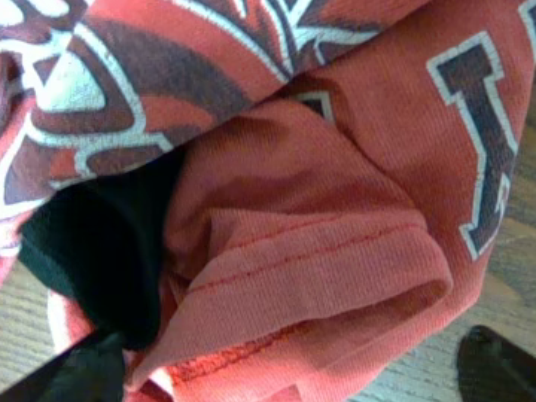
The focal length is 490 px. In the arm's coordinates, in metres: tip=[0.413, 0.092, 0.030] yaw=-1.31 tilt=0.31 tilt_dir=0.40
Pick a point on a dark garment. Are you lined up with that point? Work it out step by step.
Dark garment: pixel (91, 246)
Going straight down, the gripper lands at: (289, 341)
Error right in the image ≈ -0.037 m
Error up in the image ≈ 0.022 m
Image right, in the arm's axes = (cos(yaw), sin(yaw)) = (cos(-1.31), sin(-1.31)) = (0.258, -0.966)
Image up, in the arm's axes = (-sin(yaw), cos(yaw)) = (0.966, 0.258)
Move = error right * image right + error up * image up = -0.037 * (0.258, -0.966) + 0.022 * (0.966, 0.258) = (0.012, 0.041) m
Target = tip + move = (0.413, 0.092) + (0.012, 0.041) = (0.425, 0.133) m
Length of the move = sqrt(0.012^2 + 0.041^2) = 0.043 m
Lined up (within 0.02 m)? 0.043 >= 0.02, so no
